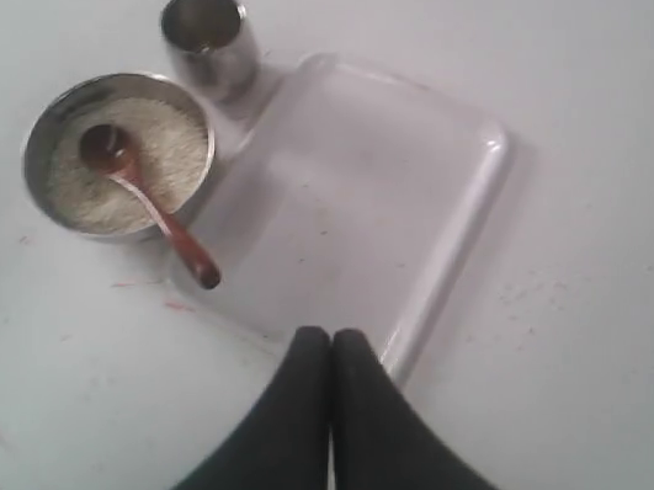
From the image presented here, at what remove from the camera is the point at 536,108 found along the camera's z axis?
1.723 feet

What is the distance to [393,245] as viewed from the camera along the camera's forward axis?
481 mm

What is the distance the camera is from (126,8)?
1.949 feet

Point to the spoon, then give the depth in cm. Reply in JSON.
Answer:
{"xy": [169, 228], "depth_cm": 42.8}

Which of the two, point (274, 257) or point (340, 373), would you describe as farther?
point (274, 257)

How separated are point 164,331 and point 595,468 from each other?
12.63 inches

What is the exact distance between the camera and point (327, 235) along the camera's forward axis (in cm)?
48.8

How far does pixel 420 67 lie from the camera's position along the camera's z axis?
1.795 feet

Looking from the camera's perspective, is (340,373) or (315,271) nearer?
(340,373)

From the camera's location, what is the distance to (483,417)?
433 mm

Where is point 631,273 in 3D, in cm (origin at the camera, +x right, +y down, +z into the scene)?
(23.2, 2.2, 46.5)

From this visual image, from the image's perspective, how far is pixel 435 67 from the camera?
0.546 meters

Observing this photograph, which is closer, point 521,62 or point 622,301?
point 622,301

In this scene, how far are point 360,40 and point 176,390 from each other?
13.66 inches

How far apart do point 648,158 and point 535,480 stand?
276mm

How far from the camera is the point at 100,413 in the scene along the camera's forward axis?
454mm

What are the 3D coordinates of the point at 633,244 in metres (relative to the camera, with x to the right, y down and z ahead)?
(0.239, -0.001, 0.474)

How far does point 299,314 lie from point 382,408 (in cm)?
38.5
